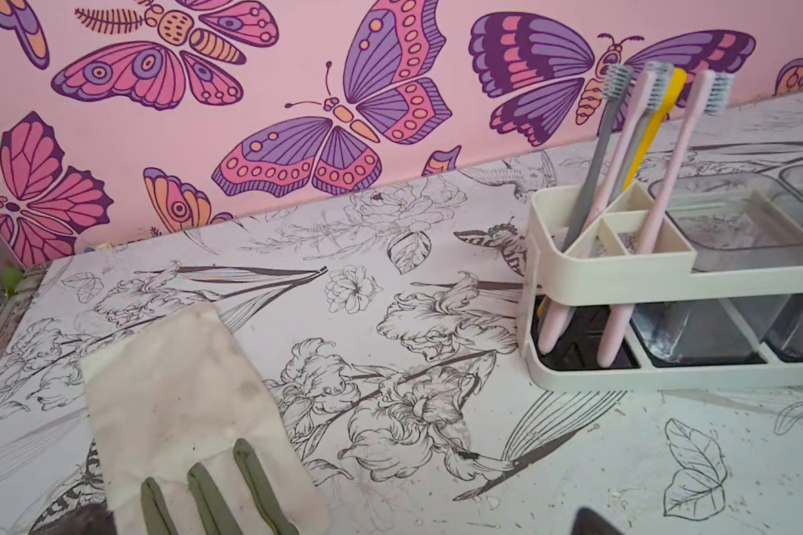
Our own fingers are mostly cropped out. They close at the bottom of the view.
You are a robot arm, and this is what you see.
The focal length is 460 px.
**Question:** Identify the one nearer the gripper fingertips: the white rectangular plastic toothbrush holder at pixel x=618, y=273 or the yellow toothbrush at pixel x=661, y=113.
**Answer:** The white rectangular plastic toothbrush holder.

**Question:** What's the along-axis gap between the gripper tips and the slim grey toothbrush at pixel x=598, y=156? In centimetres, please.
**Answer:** 24.1 centimeters.

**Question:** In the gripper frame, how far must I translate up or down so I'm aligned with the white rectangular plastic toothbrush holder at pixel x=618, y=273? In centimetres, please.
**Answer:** 3.1 centimeters down.

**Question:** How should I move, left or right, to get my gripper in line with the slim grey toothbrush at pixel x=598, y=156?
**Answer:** Right.

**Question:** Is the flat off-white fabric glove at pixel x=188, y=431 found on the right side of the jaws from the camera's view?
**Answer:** No.

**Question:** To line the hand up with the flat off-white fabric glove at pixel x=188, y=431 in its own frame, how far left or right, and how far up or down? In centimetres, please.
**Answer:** 11.2 centimeters left, then 16.1 centimeters down.

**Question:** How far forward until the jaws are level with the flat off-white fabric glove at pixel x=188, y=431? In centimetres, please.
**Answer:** 19.0 centimeters.

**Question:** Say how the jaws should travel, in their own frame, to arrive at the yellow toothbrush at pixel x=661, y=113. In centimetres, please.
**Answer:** 19.7 centimeters right, then 4.5 centimeters up, then 22.8 centimeters forward.

